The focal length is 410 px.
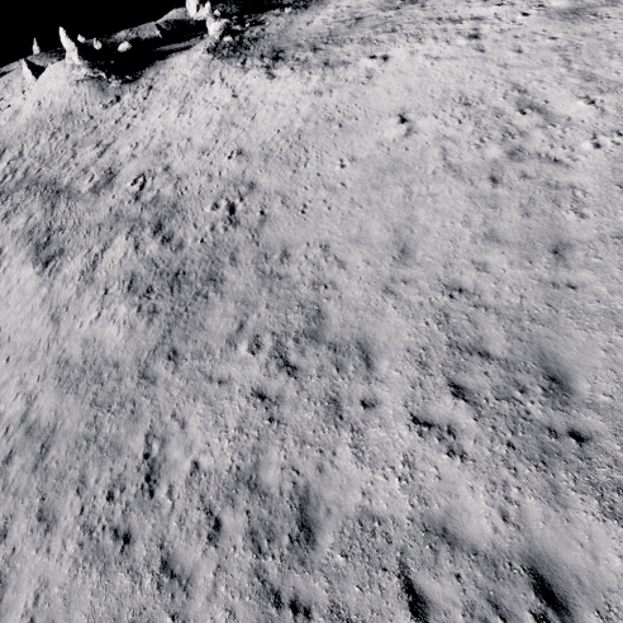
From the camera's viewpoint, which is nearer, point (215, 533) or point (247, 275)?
point (215, 533)

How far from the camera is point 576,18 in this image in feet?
60.9

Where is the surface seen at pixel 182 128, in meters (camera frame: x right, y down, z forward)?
(-7.96, -11.28, 26.74)

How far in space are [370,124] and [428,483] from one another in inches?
641

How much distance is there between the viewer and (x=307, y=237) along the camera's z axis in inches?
568

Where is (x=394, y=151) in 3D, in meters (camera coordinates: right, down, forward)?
(3.34, -6.30, 16.61)

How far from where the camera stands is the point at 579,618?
17.1 feet

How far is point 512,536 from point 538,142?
511 inches

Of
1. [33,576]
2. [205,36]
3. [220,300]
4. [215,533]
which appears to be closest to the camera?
[215,533]

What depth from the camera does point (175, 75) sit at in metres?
37.8

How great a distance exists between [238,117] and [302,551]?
2395 centimetres

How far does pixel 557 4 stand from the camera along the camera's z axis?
65.8 ft

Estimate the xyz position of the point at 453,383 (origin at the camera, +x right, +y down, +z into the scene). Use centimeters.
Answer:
(314, 160, 867)

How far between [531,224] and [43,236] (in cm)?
2247

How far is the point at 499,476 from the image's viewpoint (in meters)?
6.96

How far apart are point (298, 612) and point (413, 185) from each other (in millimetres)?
13121

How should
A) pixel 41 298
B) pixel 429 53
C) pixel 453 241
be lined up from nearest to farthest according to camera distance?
pixel 453 241 < pixel 41 298 < pixel 429 53

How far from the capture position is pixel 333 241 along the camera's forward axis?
544 inches

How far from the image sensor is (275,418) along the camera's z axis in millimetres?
9461

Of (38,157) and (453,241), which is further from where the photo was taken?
(38,157)

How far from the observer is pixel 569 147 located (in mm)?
13303

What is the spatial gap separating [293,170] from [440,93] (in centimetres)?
746

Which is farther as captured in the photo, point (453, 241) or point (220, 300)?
point (220, 300)
